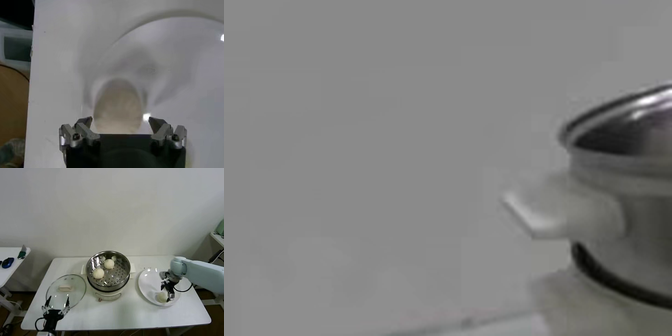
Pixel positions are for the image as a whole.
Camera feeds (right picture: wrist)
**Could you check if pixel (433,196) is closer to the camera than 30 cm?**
no

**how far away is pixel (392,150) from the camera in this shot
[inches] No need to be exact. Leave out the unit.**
27

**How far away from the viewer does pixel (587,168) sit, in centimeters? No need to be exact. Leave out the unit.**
39

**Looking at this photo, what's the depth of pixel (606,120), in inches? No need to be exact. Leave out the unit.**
19

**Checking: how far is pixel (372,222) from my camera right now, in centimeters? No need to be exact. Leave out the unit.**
70

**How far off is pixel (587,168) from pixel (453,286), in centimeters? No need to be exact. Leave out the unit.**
36

